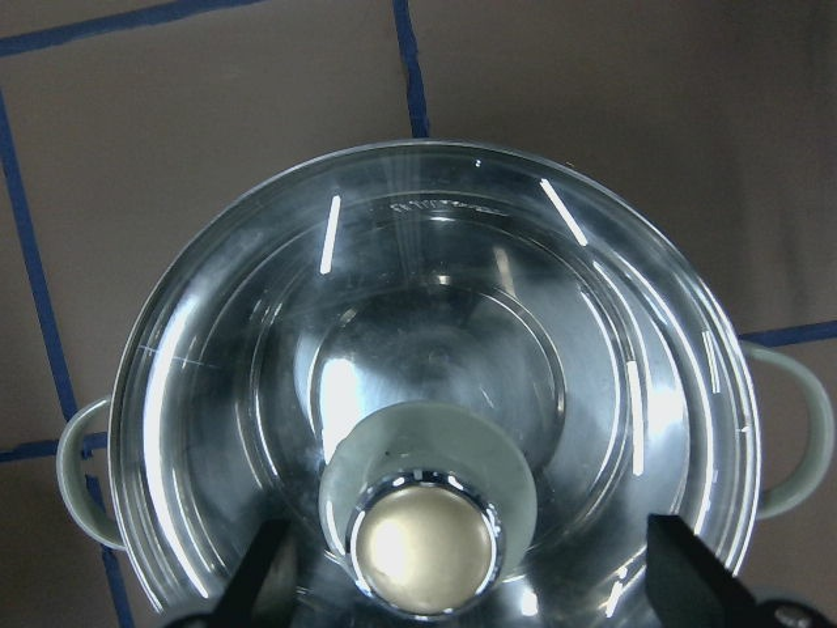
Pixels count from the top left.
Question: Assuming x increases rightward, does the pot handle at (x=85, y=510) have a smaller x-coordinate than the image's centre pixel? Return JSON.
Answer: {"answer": "yes"}

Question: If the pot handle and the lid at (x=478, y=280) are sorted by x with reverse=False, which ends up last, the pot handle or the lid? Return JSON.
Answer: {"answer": "the lid"}

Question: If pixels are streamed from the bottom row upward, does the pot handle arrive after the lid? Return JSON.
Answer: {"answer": "no"}

